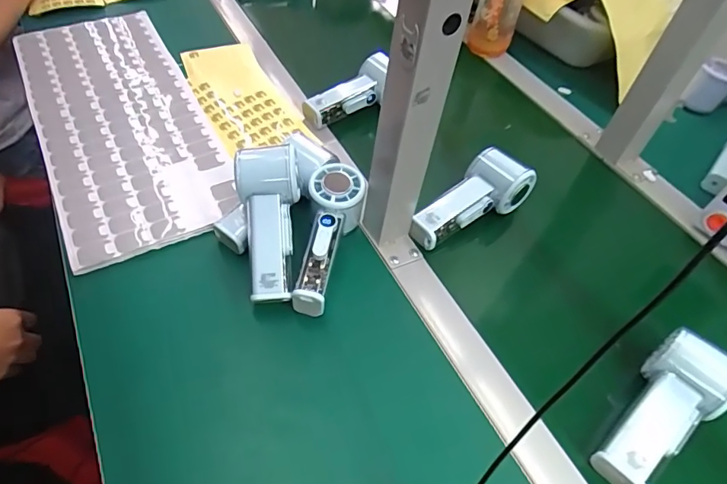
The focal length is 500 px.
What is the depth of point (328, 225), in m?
0.461
